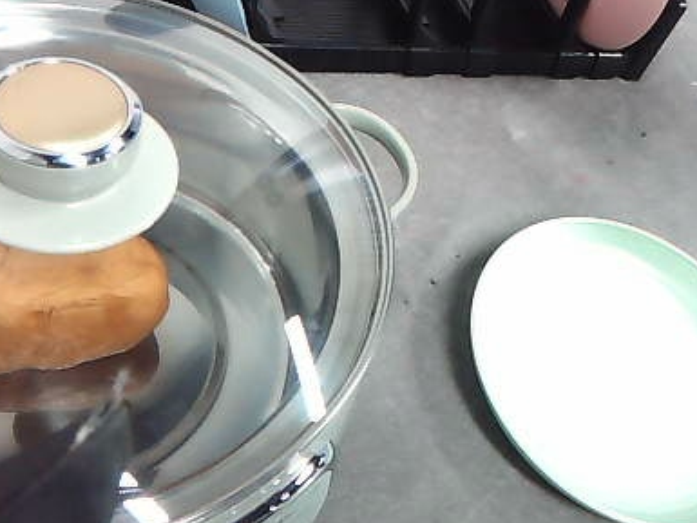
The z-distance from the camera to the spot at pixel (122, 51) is 37cm.
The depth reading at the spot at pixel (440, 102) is 60cm.
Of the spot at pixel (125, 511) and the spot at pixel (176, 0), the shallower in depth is the spot at pixel (125, 511).
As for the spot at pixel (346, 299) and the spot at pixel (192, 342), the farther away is the spot at pixel (192, 342).
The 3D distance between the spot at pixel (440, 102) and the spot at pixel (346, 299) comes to 31cm.
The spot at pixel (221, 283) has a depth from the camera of 43cm.
